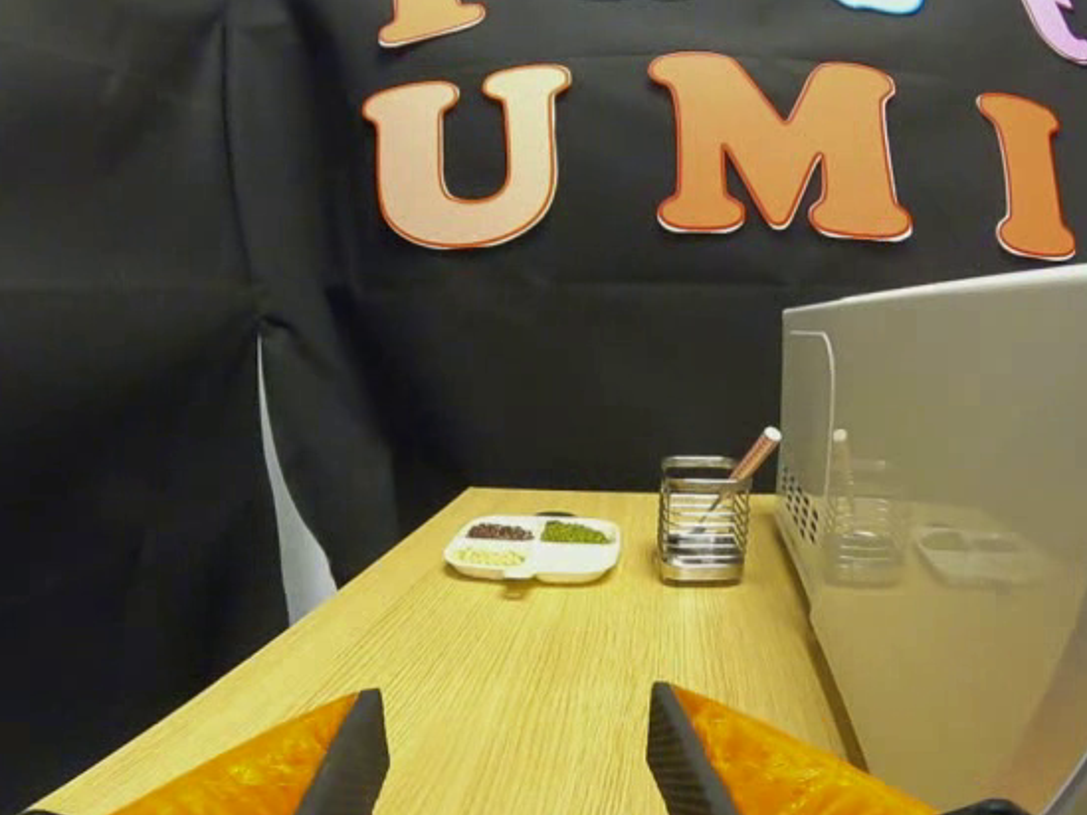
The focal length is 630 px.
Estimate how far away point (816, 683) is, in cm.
34.0
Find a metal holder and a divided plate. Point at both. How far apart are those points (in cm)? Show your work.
Metal holder: at (703, 521), depth ≈ 53.4 cm
Divided plate: at (535, 546), depth ≈ 60.6 cm
Offset across the image ≈ 15.0 cm
Depth offset = 60.6 − 53.4 = 7.2 cm
Distance = √(offset across the image² + depth offset²) = √(15.0² + 7.2²) = 16.6 cm
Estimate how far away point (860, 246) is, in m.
0.751
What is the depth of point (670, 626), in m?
0.449
